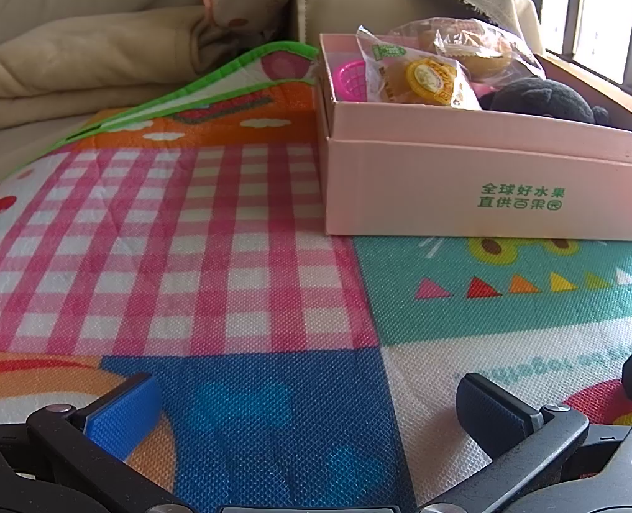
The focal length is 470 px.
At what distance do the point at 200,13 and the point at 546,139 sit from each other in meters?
0.634

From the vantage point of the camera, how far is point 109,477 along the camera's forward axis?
6.6 cm

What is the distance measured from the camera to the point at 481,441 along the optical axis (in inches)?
4.51

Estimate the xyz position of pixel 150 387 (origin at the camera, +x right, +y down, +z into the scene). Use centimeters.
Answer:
(-4.8, 3.8, 12.6)

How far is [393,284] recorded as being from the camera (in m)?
0.205

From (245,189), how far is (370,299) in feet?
0.380

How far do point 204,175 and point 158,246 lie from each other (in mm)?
80

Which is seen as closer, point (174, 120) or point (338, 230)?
point (338, 230)

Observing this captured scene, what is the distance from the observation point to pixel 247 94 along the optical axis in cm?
40.6

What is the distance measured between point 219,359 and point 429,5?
0.386 meters

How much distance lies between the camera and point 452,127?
19.7 centimetres

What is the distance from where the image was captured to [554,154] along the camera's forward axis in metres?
0.205

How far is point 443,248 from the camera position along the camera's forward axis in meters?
0.227

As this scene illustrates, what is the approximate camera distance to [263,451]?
0.448ft

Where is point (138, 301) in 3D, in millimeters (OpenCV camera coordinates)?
(-77, 19, 191)

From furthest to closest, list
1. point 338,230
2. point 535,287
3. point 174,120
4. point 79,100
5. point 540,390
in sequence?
point 79,100, point 174,120, point 338,230, point 535,287, point 540,390
